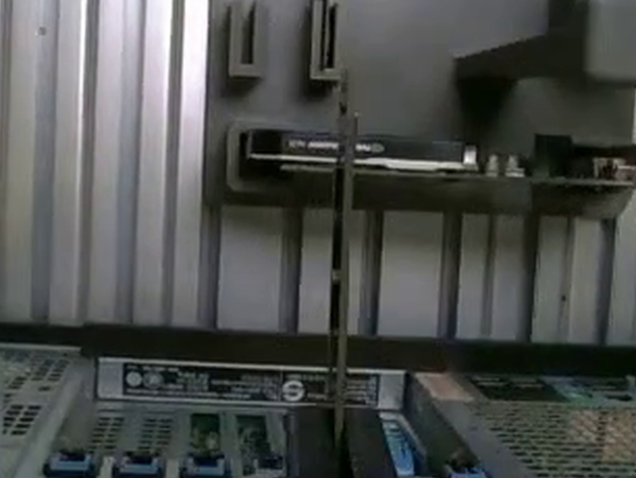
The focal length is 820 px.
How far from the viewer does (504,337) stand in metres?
0.420

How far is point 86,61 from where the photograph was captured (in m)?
0.373

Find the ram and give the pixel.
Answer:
(341,269)

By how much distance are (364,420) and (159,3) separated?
11.00 inches

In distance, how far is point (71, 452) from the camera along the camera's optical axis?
0.259 metres

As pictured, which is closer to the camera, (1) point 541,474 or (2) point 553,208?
(1) point 541,474

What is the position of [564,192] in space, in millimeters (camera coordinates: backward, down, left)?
(-398, -23, -117)

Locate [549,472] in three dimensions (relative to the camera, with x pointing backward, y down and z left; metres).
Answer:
(-0.286, 0.079, -0.078)

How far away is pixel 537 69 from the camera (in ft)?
0.975

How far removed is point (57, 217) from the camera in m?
0.378

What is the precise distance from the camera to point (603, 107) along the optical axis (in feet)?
1.320

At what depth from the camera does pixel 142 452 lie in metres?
0.269

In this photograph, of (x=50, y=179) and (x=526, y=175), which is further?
(x=50, y=179)

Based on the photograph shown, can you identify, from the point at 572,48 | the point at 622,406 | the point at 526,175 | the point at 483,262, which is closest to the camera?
the point at 572,48

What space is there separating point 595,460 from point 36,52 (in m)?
0.289

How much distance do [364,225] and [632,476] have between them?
167 millimetres

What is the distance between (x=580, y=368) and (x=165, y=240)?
0.208m

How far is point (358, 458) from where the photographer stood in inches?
5.08
